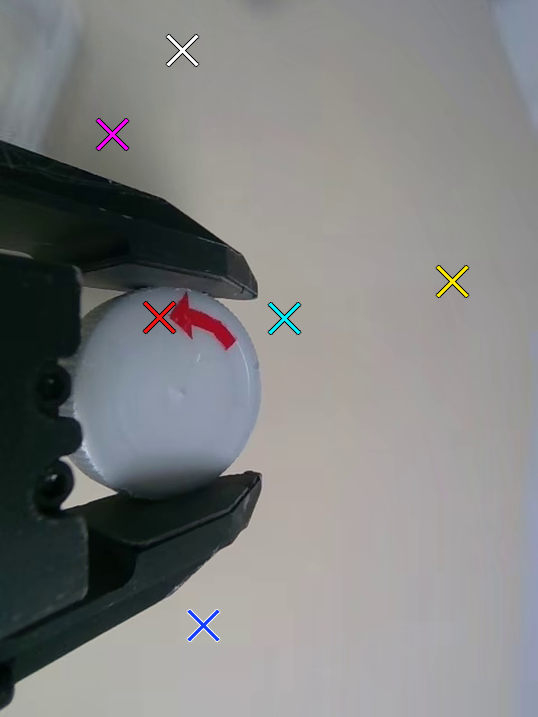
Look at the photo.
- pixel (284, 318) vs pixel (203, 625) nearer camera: pixel (203, 625)
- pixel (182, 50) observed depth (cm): 25.9
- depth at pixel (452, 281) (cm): 52.0
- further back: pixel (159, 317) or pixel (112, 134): pixel (112, 134)
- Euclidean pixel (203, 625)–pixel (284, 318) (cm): 20.2
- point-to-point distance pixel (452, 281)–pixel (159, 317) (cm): 48.8
